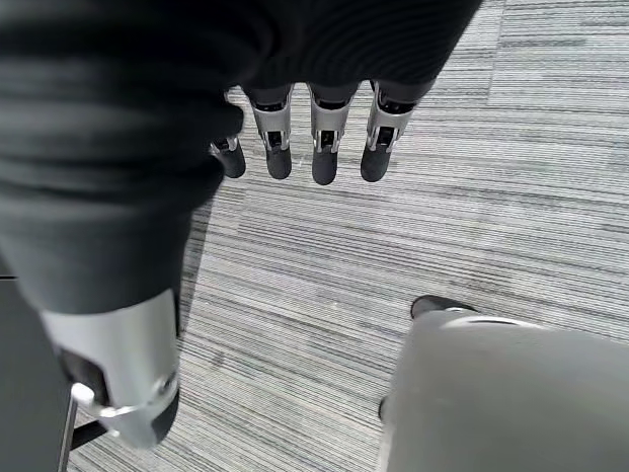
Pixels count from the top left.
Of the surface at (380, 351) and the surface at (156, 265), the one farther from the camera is the surface at (380, 351).
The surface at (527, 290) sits 531 mm from the camera.
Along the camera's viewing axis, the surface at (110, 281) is 61 mm out.
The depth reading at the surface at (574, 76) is 547 mm.
